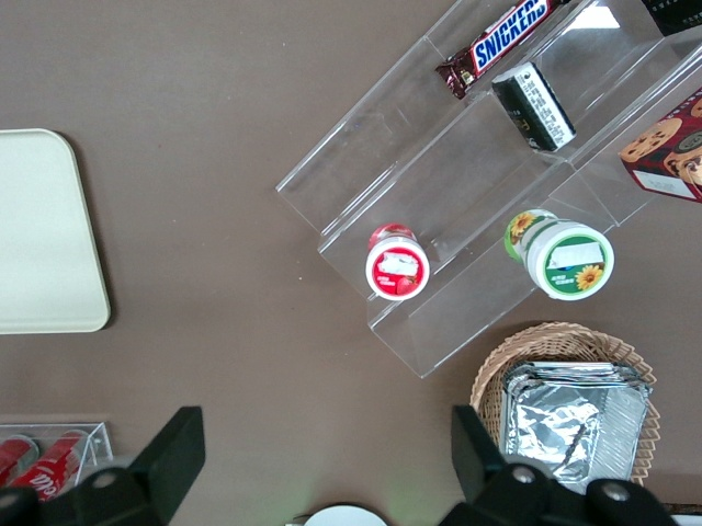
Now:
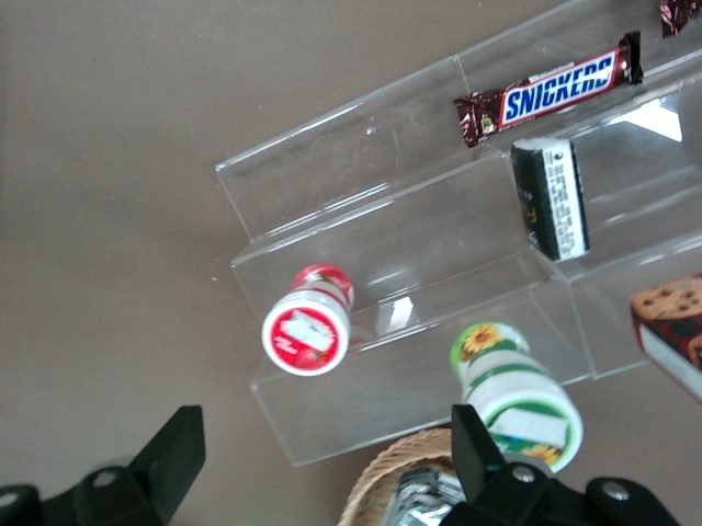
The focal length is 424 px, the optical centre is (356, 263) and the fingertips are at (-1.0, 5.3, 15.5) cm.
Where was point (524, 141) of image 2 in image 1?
[499, 76]
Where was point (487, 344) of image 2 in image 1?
[527, 224]
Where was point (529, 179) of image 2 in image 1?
[512, 101]
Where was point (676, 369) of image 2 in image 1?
[667, 187]
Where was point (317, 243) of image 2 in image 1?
[376, 211]
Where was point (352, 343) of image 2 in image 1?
[430, 265]
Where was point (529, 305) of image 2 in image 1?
[547, 189]
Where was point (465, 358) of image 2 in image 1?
[515, 241]
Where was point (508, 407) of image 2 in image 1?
[553, 248]
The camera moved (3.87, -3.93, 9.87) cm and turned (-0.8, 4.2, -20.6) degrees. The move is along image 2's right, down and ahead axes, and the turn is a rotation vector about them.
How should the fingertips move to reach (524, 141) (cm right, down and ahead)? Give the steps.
Same point in image 1: (499, 76)
Lens distortion: small, but the point shifts too little to triangulate reliably
Depth ≈ 28.4 cm
Right of the camera = (x − centre x) × depth / focal length = (524 − 356) × 28.4 / 424 = 11.3 cm
Down from the camera = (y − centre y) × depth / focal length = (141 − 263) × 28.4 / 424 = -8.2 cm
From the fingertips = (right, down, depth) − fingertips = (11.3, -8.2, 28.4) − (-1.0, 5.3, 15.5) = (12.3, -13.5, 12.9) cm
If I closed now, would that point be between the fingertips? no
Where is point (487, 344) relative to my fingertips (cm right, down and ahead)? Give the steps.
Same point in image 1: (527, 224)
Lens distortion: small
Without the rotation = (527, 224) rotated by (0.8, -4.2, 20.6) degrees = (496, 275)
Disparity in y = 275 − 344 = -69 px
Pixels from centre = 275 − 263 = 12 px
Depth = (focal length × move down − pixels from centre × move ahead) / disparity = (424 × (-3.93) − 12 × 9.87) / (-69) = (-1666.32 − 118.44) / (-69) = -1784.76 / (-69) = 25.9 cm
Right of the camera = (x − centre x) × depth / focal length = (487 − 356) × 25.9 / 424 = 8.0 cm
Down from the camera = (y − centre y) × depth / focal length = (344 − 263) × 25.9 / 424 = 4.9 cm
From the fingertips = (right, down, depth) − fingertips = (8.0, 4.9, 25.9) − (-1.0, 5.3, 15.5) = (9.0, -0.4, 10.4) cm
If I closed now, would that point be between the fingertips? no
